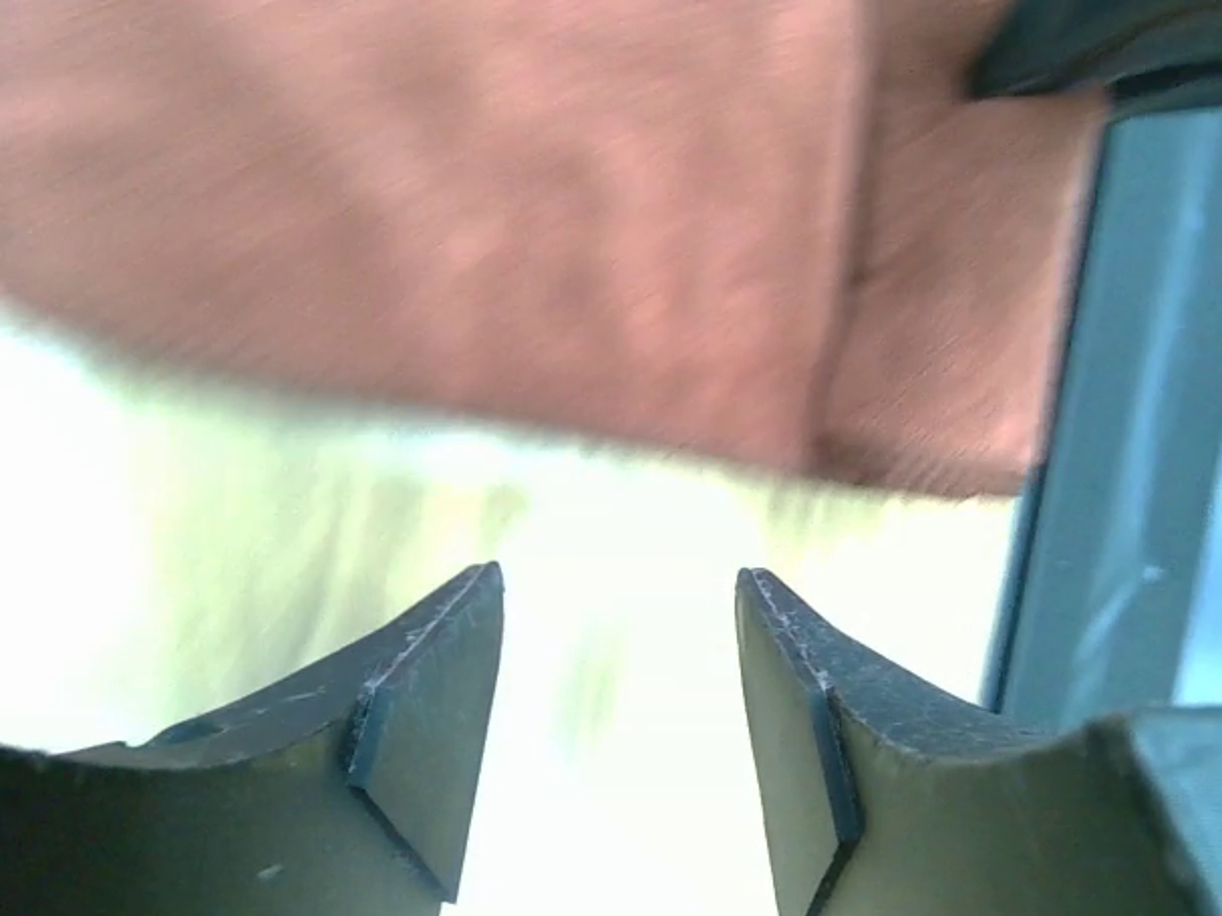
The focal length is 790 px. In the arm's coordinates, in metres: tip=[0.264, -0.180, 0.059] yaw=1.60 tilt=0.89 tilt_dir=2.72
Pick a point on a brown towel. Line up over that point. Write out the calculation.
Brown towel: pixel (731, 230)
Where the gripper would land: (527, 539)
Gap right in the image: about 0.055 m
Gap up in the image: about 0.077 m
Image right, in the arm's axes = (cos(yaw), sin(yaw)) = (cos(1.60), sin(1.60)) = (-0.029, 1.000)
Image up, in the arm's axes = (-sin(yaw), cos(yaw)) = (-1.000, -0.029)
Move = gap right * image right + gap up * image up = 0.055 * (-0.029, 1.000) + 0.077 * (-1.000, -0.029) = (-0.079, 0.053) m
Goal = tip + move = (0.264, -0.180) + (-0.079, 0.053) = (0.185, -0.127) m
Distance to move = sqrt((-0.079)^2 + 0.053^2) = 0.095 m
Lined up already (within 0.02 m)? 0.095 >= 0.02, so no
